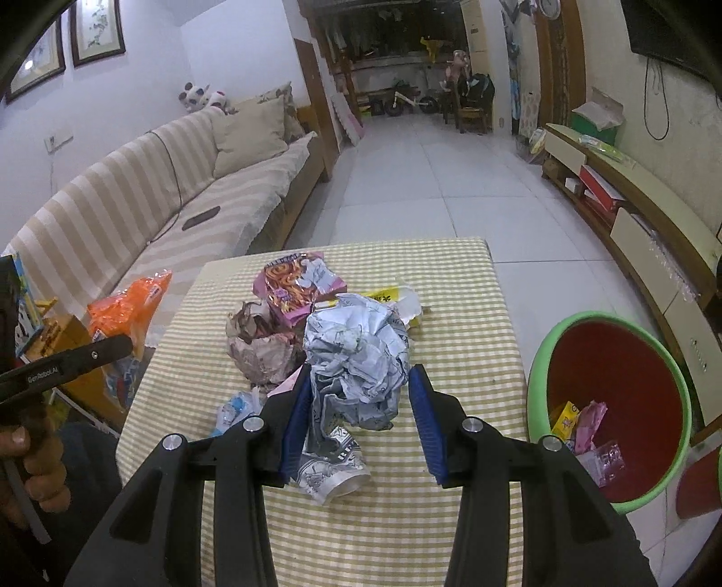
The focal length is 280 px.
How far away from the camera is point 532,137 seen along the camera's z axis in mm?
1650

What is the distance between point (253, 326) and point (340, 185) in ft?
5.562

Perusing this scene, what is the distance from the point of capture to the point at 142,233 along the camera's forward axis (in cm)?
88.0

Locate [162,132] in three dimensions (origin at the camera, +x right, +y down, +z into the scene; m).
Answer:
(-1.021, -0.879, 0.934)

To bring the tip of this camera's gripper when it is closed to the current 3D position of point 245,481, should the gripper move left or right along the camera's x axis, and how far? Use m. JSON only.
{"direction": "left", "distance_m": 0.030}

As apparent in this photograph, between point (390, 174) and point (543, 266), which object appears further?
point (390, 174)

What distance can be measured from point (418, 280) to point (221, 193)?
108.8 centimetres

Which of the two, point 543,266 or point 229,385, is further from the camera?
point 543,266

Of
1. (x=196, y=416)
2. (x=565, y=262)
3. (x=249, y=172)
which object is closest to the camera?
(x=196, y=416)

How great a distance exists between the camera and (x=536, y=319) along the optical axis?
814 millimetres

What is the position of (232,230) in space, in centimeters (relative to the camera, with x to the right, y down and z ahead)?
(-39.2, -22.2, 75.9)

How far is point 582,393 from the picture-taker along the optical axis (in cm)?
32.8

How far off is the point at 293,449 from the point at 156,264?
95.9cm

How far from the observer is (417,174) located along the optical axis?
173.9 centimetres

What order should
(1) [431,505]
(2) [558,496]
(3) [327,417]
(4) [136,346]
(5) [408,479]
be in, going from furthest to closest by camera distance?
(5) [408,479]
(1) [431,505]
(4) [136,346]
(3) [327,417]
(2) [558,496]

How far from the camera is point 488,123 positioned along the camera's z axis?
2273 mm

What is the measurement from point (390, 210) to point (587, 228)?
3.659 feet

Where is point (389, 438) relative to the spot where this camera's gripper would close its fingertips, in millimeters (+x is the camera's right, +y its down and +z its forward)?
(26, 94, 118)

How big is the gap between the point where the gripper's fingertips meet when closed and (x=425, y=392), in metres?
0.039

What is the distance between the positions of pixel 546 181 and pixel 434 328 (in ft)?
6.149

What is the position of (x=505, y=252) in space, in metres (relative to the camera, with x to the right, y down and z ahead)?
(0.614, -0.219, 1.059)

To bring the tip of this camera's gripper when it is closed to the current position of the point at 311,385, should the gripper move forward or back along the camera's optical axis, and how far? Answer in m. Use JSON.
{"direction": "back", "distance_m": 0.019}

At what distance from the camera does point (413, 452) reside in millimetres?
233

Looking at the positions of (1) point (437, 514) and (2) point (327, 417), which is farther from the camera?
(1) point (437, 514)

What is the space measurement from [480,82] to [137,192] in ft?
9.701

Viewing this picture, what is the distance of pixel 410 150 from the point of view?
7.035ft

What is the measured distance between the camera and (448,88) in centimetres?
245.6
